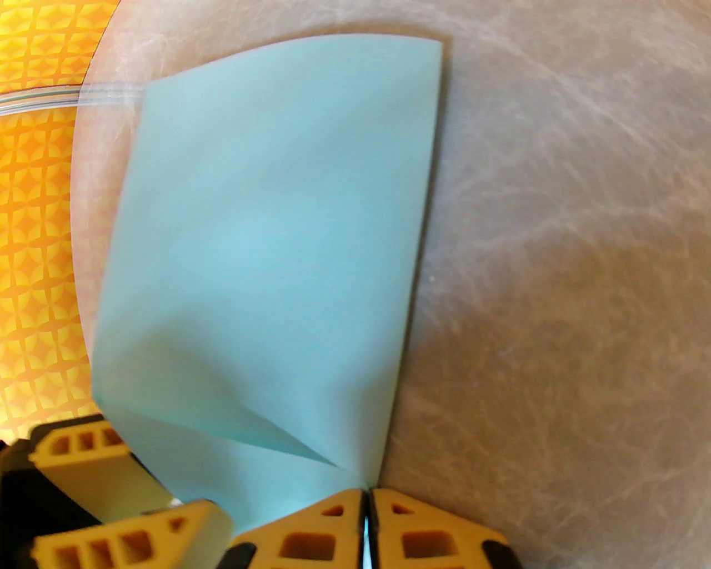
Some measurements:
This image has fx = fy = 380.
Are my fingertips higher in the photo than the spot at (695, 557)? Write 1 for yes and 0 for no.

1

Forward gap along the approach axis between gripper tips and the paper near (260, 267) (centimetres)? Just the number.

2.2

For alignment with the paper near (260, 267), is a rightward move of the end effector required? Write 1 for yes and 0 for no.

0

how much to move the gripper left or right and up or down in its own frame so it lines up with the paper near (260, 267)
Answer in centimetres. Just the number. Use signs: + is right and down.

-2.5, -5.3

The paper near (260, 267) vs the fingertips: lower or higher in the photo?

higher

